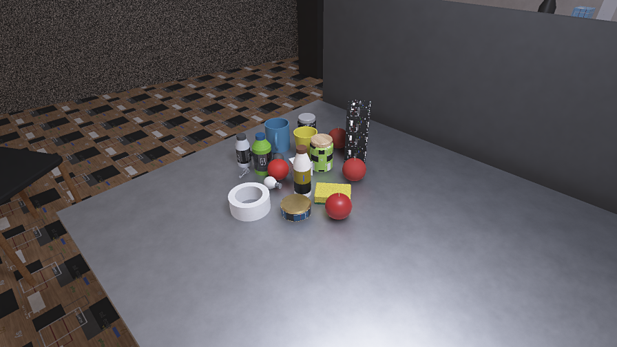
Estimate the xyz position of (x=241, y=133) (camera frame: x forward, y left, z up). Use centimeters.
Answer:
(113.0, 21.5, 12.7)

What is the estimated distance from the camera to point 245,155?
1.15 m

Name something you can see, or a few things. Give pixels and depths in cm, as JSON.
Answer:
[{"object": "bottle", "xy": [302, 171], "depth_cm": 98.0}, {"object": "mug", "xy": [277, 135], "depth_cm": 120.1}, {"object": "bulb", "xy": [271, 183], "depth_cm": 105.0}, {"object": "can", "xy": [295, 207], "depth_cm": 94.8}]

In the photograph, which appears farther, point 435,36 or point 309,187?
point 435,36

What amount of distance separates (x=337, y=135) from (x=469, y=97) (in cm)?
44.6

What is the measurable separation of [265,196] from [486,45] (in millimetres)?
791

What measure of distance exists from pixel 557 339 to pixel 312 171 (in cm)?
73.6

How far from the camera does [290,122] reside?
1.43 m

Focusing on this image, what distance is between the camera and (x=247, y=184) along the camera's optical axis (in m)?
1.01

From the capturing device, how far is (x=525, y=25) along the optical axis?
961 millimetres

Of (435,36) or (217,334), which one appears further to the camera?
(435,36)

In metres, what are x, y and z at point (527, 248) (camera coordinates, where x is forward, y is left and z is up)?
(0.863, -0.536, -0.184)

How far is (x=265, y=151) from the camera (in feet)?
3.56

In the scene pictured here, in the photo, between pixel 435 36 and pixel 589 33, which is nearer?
pixel 589 33

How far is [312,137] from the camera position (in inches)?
43.77

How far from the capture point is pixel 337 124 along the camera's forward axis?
1.41 m

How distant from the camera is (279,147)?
123.1cm

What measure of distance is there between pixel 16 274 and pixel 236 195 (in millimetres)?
1455
